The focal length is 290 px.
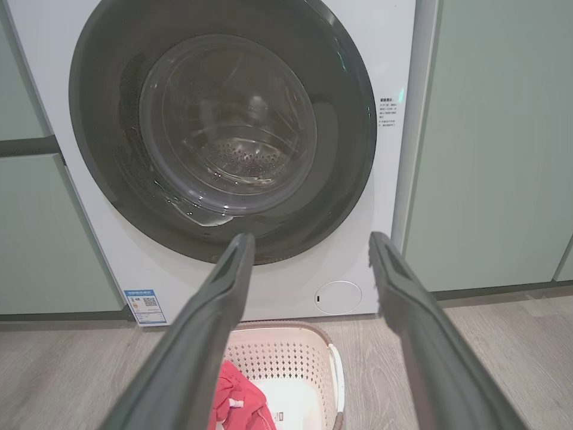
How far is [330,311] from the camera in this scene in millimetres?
719

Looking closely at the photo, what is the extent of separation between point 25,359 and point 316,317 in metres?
0.711

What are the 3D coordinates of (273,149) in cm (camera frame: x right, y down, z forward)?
(-2.2, -12.0, 54.3)

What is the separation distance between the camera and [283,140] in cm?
52.9

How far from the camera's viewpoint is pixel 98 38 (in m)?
0.427

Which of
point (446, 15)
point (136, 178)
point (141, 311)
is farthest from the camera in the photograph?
point (141, 311)

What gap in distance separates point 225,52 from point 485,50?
0.413m

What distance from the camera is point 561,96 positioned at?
0.453 m

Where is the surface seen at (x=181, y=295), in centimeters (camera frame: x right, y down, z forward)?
(-23.5, 18.2, 70.5)

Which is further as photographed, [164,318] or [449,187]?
[164,318]

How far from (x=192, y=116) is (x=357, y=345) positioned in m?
0.596

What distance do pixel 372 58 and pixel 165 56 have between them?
320 millimetres

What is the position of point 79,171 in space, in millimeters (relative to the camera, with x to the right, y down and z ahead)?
(-363, -78, 554)

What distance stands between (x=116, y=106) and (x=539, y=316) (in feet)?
3.408

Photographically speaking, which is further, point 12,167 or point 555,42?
point 12,167

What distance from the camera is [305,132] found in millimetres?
507

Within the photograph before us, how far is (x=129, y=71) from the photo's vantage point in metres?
0.465

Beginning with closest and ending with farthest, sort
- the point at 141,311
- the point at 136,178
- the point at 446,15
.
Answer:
the point at 446,15
the point at 136,178
the point at 141,311

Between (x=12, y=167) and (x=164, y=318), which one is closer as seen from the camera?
(x=12, y=167)

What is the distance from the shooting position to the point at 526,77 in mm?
441

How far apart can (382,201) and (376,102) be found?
0.618 ft

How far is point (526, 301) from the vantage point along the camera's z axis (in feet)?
2.408

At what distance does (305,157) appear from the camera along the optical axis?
530mm
